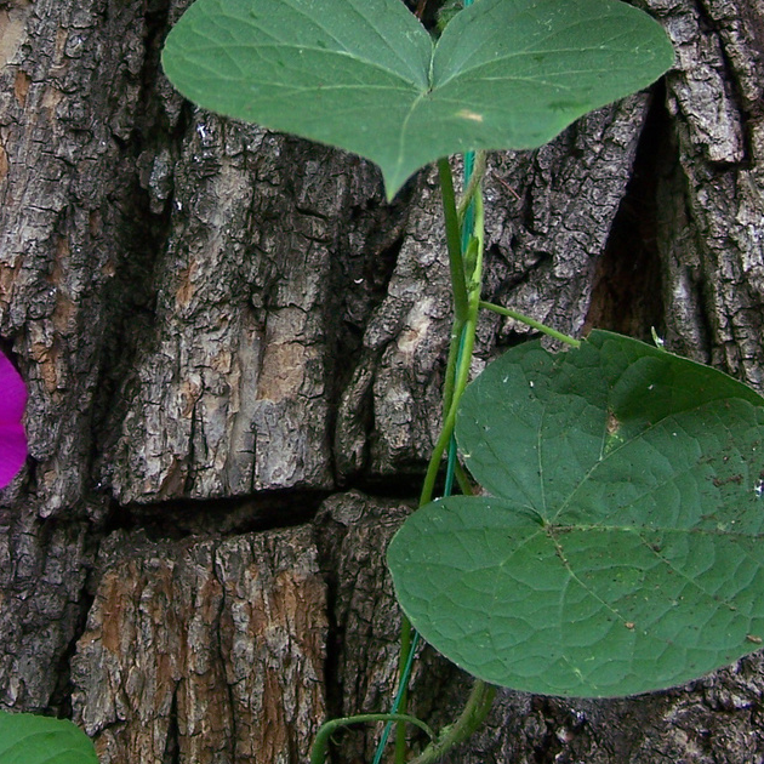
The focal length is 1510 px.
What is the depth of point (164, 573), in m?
0.36
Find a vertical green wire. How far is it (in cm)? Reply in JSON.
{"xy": [466, 165], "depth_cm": 36.2}
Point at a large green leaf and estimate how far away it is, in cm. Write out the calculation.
Position in the image: (400, 70)
Opposite edges: (164, 55), (665, 70)
Apparent span = √((665 - 164)² + (70 - 55)²) = 501 px
Physical span ≈ 9.3 cm
Distance from the camera = focal length · physical span / apparent span = 1510 · 9.3 / 501 = 28.0 cm
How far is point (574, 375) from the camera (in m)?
0.32
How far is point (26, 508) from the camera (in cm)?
36.4
